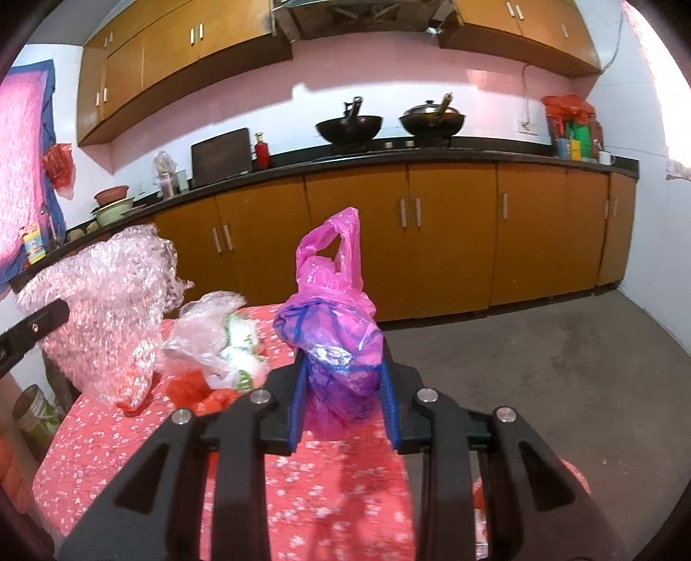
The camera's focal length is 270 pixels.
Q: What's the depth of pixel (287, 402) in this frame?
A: Measured from the camera, pixel (287, 402) is 7.7 centimeters away.
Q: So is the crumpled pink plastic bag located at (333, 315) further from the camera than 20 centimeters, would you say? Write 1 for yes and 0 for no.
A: 0
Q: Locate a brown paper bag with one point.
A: No brown paper bag in view, so I can't say.
